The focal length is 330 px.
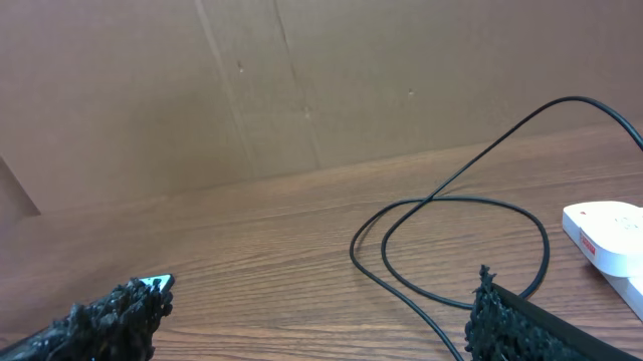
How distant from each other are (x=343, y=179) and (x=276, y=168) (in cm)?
16.3

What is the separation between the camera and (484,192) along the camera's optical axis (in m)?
0.444

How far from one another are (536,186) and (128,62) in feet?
2.450

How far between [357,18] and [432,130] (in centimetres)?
23.5

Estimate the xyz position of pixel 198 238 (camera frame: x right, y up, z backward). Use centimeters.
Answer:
(-19.9, -9.8, -53.9)

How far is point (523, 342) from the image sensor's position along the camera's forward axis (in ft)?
0.241

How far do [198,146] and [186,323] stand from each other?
42.3cm

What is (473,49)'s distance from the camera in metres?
0.522

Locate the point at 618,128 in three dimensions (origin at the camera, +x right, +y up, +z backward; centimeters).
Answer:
(46.3, 7.7, -49.9)

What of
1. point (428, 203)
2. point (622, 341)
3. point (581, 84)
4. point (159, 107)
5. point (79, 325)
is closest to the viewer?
point (79, 325)

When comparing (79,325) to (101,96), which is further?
(101,96)

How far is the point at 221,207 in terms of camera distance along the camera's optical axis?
62.7 cm

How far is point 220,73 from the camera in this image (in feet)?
2.043

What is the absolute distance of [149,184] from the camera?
77.4 cm

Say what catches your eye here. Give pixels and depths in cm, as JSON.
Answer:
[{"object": "cardboard wall", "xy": [302, 80], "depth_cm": 59.8}]

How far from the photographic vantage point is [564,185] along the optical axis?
0.411 m

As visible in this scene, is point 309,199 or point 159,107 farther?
point 159,107

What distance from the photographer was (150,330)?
0.090m
